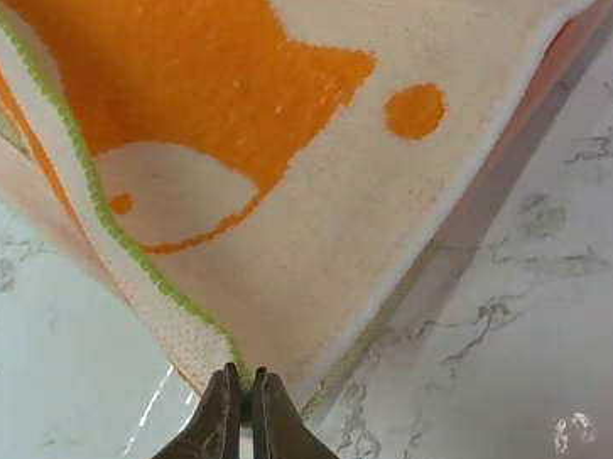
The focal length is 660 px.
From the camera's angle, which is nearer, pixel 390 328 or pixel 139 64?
pixel 390 328

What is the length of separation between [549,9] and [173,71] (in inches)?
4.61

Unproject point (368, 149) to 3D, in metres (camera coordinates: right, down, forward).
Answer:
(0.018, -0.024, 0.204)

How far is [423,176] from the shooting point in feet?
0.645

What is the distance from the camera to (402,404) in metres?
0.200

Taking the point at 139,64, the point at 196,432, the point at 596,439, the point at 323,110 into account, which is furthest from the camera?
the point at 139,64

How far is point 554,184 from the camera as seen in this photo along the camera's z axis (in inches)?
7.68

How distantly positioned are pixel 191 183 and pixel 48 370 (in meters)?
0.093

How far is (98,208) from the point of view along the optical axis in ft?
0.590

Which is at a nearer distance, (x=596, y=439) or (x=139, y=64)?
(x=596, y=439)

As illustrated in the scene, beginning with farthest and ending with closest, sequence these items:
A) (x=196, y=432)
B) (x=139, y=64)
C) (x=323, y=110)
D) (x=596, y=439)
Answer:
(x=139, y=64) > (x=323, y=110) > (x=596, y=439) > (x=196, y=432)

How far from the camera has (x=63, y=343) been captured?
9.37 inches

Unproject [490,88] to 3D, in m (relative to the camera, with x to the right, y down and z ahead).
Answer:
(0.051, -0.039, 0.193)

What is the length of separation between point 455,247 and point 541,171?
0.032 meters

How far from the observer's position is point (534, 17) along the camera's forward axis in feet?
0.631

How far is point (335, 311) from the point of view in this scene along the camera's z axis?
0.650ft

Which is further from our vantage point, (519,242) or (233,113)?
(233,113)

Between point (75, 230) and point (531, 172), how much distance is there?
0.156 m

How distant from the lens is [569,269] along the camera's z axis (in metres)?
0.191

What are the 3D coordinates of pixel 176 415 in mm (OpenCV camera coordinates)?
(-45, 65, 222)

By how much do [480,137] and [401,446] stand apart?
0.094 meters

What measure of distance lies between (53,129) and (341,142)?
0.282 ft

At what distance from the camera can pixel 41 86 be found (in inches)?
7.72
